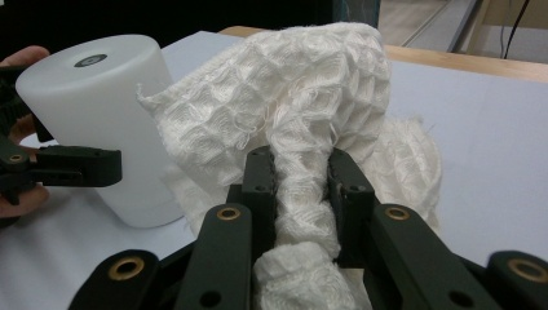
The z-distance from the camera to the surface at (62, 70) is 16 cm.
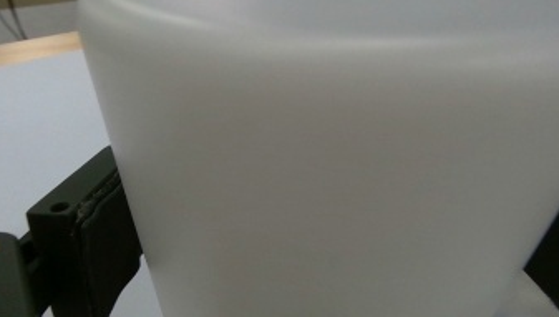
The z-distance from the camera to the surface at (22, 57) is 34 cm.
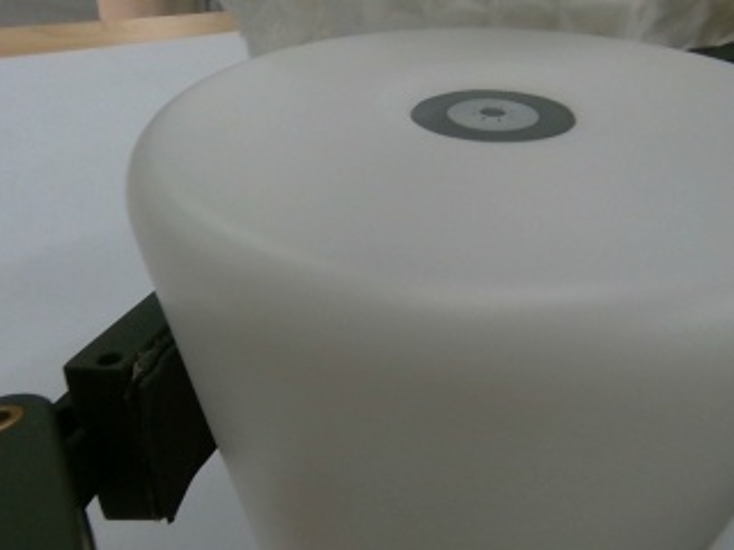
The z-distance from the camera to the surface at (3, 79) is 32 cm.
